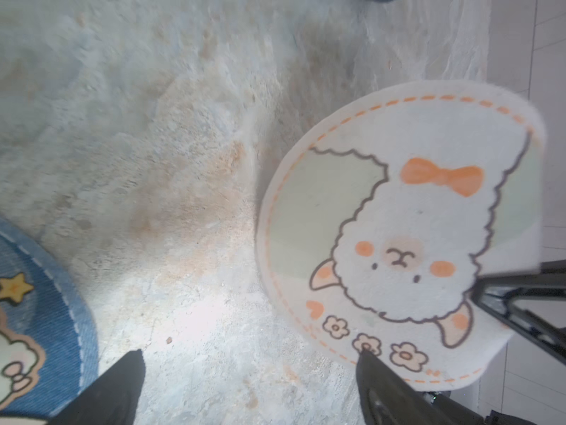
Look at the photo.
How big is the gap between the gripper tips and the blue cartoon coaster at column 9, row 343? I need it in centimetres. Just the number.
11.0
